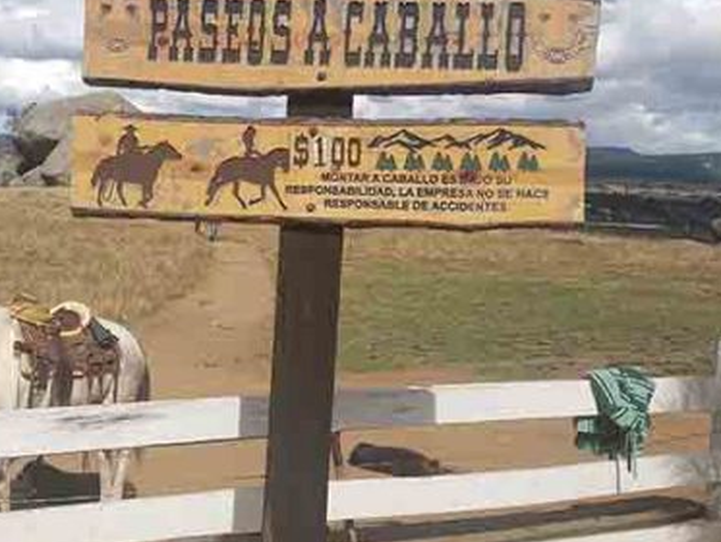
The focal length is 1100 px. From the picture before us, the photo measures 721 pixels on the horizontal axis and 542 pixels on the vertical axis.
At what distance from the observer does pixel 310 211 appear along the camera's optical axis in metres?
4.28

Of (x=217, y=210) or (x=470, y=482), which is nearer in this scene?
(x=217, y=210)

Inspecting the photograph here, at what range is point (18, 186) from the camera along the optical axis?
1686 inches

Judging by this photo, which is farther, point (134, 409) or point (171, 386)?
point (171, 386)

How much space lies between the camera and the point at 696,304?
24.1 m

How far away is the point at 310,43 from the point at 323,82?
159 mm

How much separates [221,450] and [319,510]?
19.8 feet

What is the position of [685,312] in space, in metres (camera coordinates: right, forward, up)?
(6.38, 22.69, -0.80)

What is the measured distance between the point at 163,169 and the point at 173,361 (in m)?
12.2

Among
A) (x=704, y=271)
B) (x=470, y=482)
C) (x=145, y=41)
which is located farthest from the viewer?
(x=704, y=271)

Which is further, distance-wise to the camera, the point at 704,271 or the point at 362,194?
the point at 704,271

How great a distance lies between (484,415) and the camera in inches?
221

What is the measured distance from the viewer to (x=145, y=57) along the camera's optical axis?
4.20 metres

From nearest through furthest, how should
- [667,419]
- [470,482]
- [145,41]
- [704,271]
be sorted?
1. [145,41]
2. [470,482]
3. [667,419]
4. [704,271]

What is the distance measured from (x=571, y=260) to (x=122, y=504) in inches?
1232

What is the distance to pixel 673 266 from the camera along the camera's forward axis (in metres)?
33.7

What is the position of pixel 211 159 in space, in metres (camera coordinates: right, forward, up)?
(-0.58, 4.26, 0.44)

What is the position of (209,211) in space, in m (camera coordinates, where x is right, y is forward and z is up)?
(-0.59, 4.23, 0.23)

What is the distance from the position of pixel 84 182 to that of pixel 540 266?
1154 inches

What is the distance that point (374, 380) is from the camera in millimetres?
14659

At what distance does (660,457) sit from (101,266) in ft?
64.5

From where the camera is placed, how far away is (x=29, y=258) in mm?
24667

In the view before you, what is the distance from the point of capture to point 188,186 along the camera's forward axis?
4.26m
